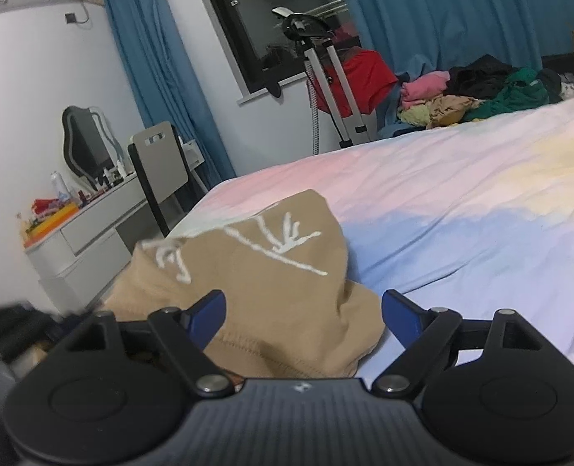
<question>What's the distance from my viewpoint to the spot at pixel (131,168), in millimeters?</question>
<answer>around 1638mm</answer>
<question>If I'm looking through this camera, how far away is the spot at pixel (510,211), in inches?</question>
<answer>around 10.7in</answer>
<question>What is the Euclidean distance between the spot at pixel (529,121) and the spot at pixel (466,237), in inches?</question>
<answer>around 13.7in</answer>
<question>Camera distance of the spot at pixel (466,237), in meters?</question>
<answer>around 0.275m</answer>
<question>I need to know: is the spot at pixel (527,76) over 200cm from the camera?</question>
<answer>no</answer>
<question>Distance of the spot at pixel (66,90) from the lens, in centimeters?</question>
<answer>around 129.5cm</answer>
